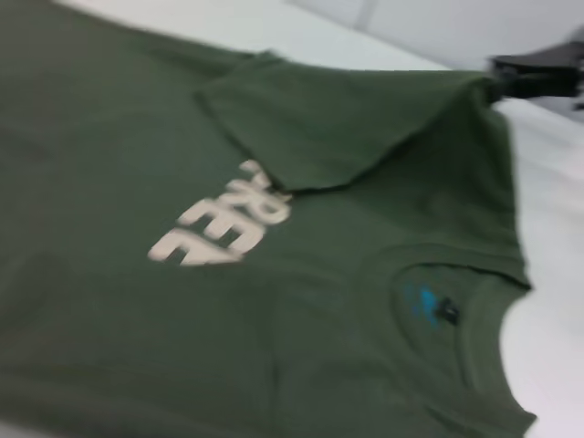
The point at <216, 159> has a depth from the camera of forty-four centimetres.
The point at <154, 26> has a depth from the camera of sixty-seven centimetres.
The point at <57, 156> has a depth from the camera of thirty-eight centimetres.
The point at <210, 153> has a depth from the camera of forty-four centimetres.
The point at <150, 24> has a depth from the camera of sixty-seven centimetres.
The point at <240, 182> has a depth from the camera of forty-two centimetres.
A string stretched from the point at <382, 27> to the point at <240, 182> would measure fifty-five centimetres.
